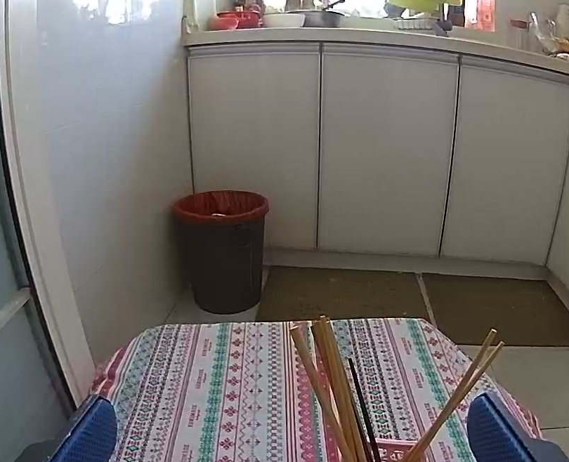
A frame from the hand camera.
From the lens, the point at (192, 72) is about 1.26 metres away.
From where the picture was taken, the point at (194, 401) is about 0.55 metres away.
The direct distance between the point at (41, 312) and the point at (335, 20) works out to 1.44 metres.
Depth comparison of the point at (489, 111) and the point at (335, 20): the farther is the point at (335, 20).
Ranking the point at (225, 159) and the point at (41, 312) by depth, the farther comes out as the point at (225, 159).
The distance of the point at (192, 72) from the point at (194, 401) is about 1.02 metres.
